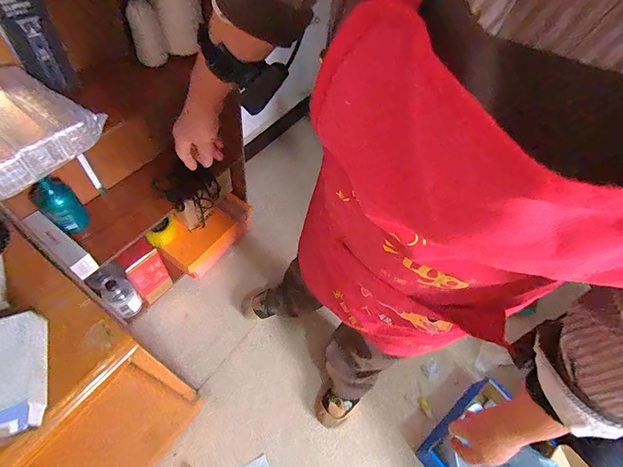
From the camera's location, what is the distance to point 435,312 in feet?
1.396

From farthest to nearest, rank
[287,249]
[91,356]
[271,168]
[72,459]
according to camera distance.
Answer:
[271,168], [287,249], [72,459], [91,356]

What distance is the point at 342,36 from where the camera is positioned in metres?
0.181

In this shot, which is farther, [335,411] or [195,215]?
[195,215]

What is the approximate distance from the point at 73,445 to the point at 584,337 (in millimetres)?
923

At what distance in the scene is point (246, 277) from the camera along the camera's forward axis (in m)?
1.230

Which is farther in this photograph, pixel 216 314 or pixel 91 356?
pixel 216 314

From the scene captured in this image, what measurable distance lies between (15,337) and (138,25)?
590mm

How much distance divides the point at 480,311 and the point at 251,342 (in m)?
0.802

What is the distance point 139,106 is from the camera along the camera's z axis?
763 mm

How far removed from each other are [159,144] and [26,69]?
1.285ft

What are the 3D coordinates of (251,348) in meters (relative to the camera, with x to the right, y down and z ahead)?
(-0.185, 0.354, 1.069)

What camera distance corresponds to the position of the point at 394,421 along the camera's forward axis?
101.9 centimetres

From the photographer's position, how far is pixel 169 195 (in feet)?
3.241

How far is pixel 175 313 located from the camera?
1101mm

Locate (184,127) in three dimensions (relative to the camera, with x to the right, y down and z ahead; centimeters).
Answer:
(-17.7, -14.8, 48.4)

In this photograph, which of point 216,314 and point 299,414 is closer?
point 299,414

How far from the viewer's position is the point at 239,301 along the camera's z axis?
3.810 feet

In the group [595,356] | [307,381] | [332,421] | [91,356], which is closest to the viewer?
[595,356]

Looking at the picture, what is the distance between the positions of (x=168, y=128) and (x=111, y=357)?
29.01 inches

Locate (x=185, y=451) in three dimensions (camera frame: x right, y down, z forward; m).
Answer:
(-0.327, 0.565, 0.900)

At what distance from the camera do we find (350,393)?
970mm

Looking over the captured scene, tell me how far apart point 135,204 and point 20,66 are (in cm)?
40.1
